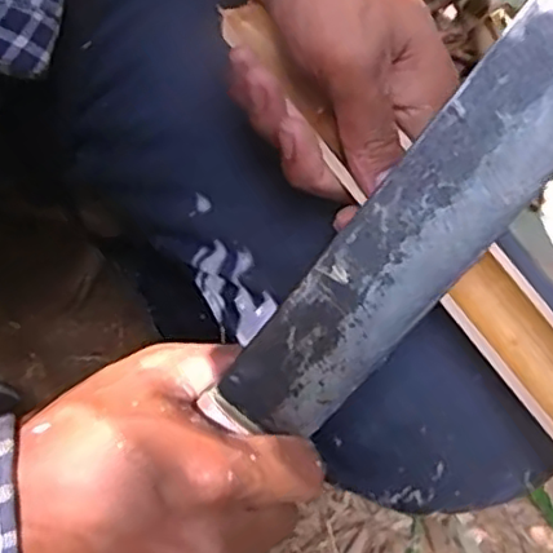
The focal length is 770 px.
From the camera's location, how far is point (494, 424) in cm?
30.4

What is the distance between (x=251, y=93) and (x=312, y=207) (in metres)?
0.060

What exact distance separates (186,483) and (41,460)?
0.054 m

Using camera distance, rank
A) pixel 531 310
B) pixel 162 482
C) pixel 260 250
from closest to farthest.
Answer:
pixel 162 482 < pixel 531 310 < pixel 260 250

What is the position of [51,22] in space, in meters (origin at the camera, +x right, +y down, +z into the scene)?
(-0.108, -0.121, 0.354)

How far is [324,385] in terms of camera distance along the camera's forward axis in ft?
0.943

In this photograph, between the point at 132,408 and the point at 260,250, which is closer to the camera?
the point at 132,408

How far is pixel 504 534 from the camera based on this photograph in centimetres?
105.3

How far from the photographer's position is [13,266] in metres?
0.693

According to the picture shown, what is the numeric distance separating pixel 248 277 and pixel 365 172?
0.090m

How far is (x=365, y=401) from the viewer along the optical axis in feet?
1.047

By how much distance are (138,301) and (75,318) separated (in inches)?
2.39

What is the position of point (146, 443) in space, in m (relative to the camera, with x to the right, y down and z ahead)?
(-0.043, 0.054, 0.257)

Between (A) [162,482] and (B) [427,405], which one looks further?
(B) [427,405]

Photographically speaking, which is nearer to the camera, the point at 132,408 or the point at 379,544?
the point at 132,408

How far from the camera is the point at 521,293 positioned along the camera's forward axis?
0.281m

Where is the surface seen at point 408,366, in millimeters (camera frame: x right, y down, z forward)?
(52, 34, 305)

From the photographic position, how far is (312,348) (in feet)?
0.931

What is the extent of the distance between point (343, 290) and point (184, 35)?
169 mm

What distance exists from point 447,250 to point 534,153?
1.81 inches

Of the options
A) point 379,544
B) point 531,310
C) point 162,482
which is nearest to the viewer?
point 162,482

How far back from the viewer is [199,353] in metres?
0.292

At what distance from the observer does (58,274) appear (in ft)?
2.294
